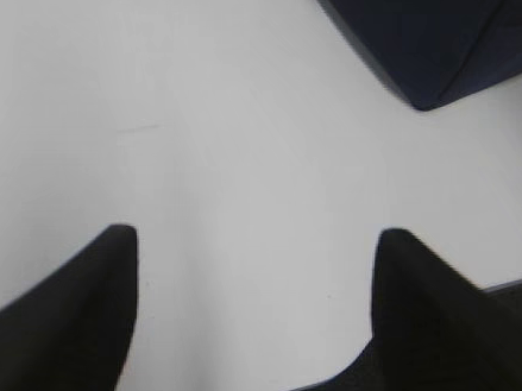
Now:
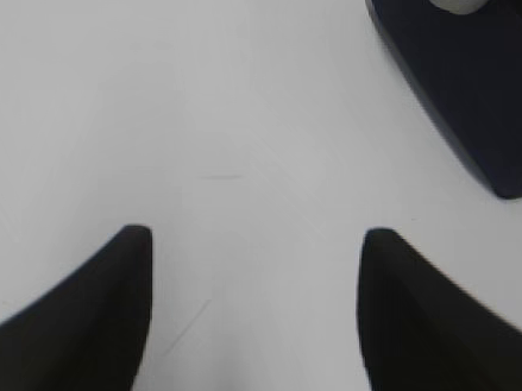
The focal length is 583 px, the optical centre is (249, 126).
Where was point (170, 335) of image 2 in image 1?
hidden
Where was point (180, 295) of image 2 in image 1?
hidden
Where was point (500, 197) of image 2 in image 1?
[417, 110]
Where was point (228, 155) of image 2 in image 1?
[143, 103]
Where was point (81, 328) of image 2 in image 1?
on the gripper
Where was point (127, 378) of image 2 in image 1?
on the gripper
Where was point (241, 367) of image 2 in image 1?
[184, 320]
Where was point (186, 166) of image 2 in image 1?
[98, 122]
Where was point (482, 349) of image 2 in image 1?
on the gripper
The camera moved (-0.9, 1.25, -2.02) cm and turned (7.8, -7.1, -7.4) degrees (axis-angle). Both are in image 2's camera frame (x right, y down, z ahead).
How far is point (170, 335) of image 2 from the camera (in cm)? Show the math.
Match in image 1: hidden, so can't triangulate
Estimated depth ≈ 35.7 cm
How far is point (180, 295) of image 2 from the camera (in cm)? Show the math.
Match in image 1: hidden, so can't triangulate
Estimated depth ≈ 37.3 cm
